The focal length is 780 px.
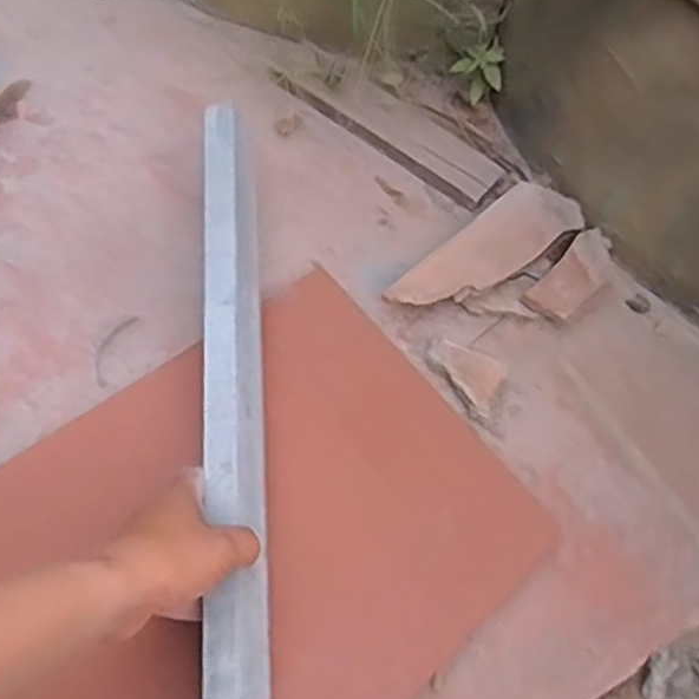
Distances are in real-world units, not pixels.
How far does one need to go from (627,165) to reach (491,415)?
25.6cm

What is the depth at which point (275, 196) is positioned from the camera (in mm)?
764

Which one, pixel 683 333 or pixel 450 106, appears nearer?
pixel 683 333

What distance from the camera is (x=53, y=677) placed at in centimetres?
53.9

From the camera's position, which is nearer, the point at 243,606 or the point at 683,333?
the point at 243,606

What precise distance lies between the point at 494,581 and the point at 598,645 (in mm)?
99

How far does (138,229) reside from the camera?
0.72 m

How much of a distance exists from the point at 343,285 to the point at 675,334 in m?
0.32

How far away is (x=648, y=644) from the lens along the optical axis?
600 millimetres

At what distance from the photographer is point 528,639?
1.951ft

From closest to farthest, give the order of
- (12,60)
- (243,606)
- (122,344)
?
(243,606), (122,344), (12,60)

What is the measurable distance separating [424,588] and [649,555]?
0.20m

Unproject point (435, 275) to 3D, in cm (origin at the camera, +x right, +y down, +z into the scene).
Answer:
(7.6, -6.5, 69.5)

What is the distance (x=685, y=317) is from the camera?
2.487 feet

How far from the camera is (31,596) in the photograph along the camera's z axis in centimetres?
37.4

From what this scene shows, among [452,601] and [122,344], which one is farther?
[122,344]

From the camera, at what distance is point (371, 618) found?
0.58 metres

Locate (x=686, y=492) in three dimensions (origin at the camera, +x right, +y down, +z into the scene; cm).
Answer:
(29.0, 12.3, 66.8)

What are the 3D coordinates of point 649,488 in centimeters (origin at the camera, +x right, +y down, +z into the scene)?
(25.8, 11.9, 66.7)

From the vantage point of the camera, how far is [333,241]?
74.8 centimetres

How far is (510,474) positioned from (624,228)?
0.27 meters

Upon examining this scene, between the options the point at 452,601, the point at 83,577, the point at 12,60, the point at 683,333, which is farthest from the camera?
the point at 12,60

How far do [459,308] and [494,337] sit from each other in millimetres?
40
